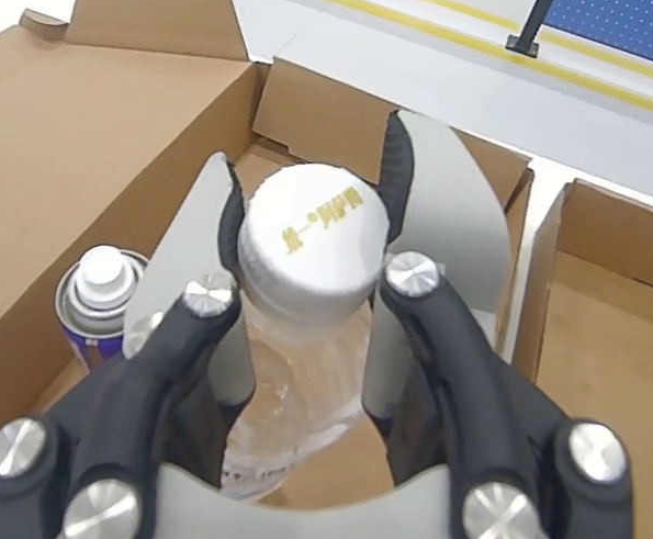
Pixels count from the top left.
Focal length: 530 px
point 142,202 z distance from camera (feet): 1.0
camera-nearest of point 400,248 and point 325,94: point 400,248
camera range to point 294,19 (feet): 6.6
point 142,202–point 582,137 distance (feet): 6.1
